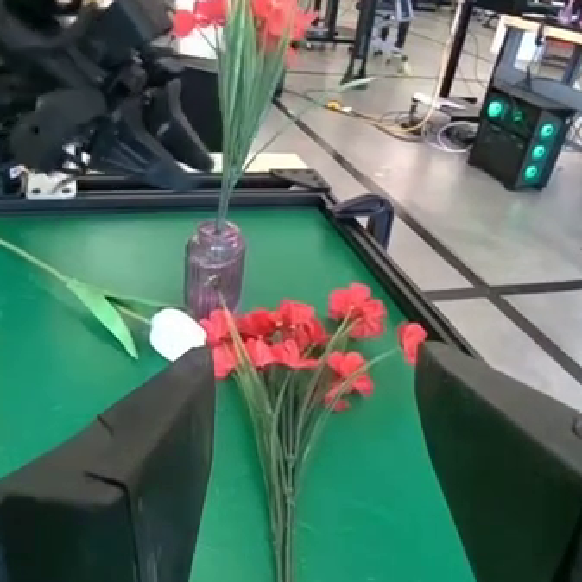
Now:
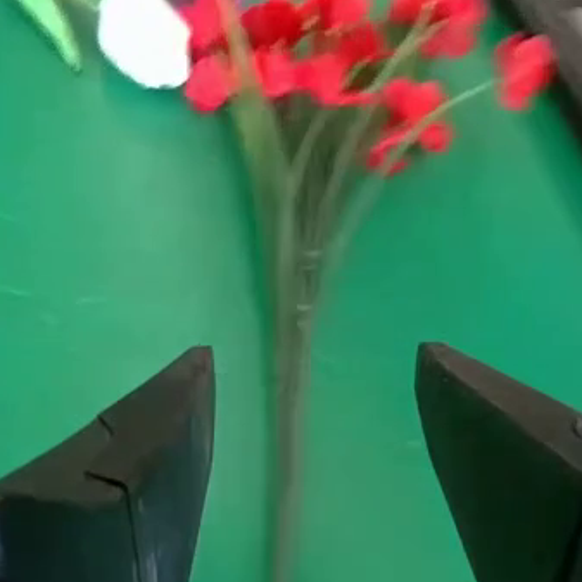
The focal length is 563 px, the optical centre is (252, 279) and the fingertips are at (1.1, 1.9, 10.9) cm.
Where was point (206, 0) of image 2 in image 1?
[216, 315]
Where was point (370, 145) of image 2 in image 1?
[322, 392]
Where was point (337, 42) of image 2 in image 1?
[296, 333]
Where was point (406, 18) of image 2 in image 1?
[338, 317]
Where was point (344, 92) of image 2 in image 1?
[302, 360]
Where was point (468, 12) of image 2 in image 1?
[373, 311]
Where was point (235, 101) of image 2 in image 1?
[236, 369]
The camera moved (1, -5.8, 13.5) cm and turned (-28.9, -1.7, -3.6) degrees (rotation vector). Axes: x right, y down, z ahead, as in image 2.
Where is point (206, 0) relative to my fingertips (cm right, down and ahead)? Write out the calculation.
Same point in image 1: (216, 315)
Lens distortion: small
Corrected for the turn = (216, 315) rotated by (28.9, 1.7, 3.6) degrees = (238, 12)
Disparity in x = 238 - 206 = 32 px
Pixels from centre = 238 - 252 = -14 px
Depth = (focal length * move right - pixels from centre * move ahead) / disparity = (563 * 1 - (-14) * 13.5) / 32 = (563 - (-189)) / 32 = 752 / 32 = 23.5 cm
Right of the camera = (x - centre x) * depth / focal length = (206 - 252) * 23.5 / 563 = -1.9 cm
Down from the camera = (y - centre y) * depth / focal length = (0 - 279) * 23.5 / 563 = -11.6 cm
From the fingertips = (right, down, depth) - fingertips = (-1.9, -11.6, 23.5) - (1.1, 1.9, 10.9) = (-3.0, -13.5, 12.6) cm
Would closing now pinch that exact spot? no
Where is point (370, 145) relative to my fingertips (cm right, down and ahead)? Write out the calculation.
Same point in image 1: (322, 392)
Lens distortion: small
Corrected for the turn = (322, 392) rotated by (28.9, 1.7, 3.6) degrees = (343, 106)
Disparity in y = 106 - 145 = -39 px
Pixels from centre = 106 - 279 = -173 px
Depth = (focal length * move down - pixels from centre * move ahead) / disparity = (563 * (-5.8) - (-173) * 13.5) / (-39) = (-3265.4 - (-2335.5)) / (-39) = -929.9 / (-39) = 23.8 cm
Right of the camera = (x - centre x) * depth / focal length = (370 - 252) * 23.8 / 563 = 5.0 cm
Down from the camera = (y - centre y) * depth / focal length = (145 - 279) * 23.8 / 563 = -5.7 cm
From the fingertips = (right, down, depth) - fingertips = (5.0, -5.7, 23.8) - (1.1, 1.9, 10.9) = (3.9, -7.6, 12.9) cm
Would closing now pinch that exact spot? no
